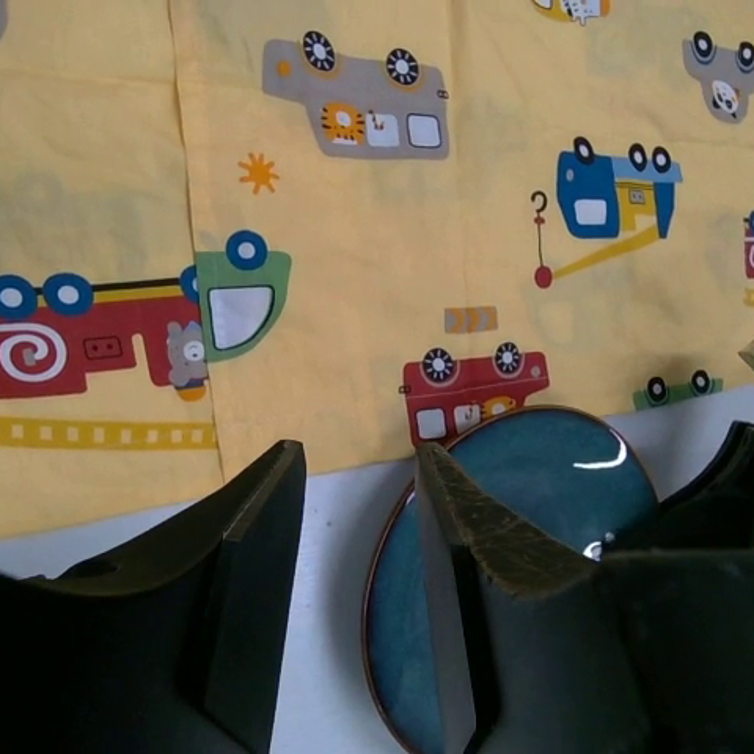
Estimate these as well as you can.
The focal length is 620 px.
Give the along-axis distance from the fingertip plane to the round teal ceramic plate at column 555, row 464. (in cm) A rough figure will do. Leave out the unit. 11
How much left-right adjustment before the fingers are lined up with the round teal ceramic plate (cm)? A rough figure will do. right by 11
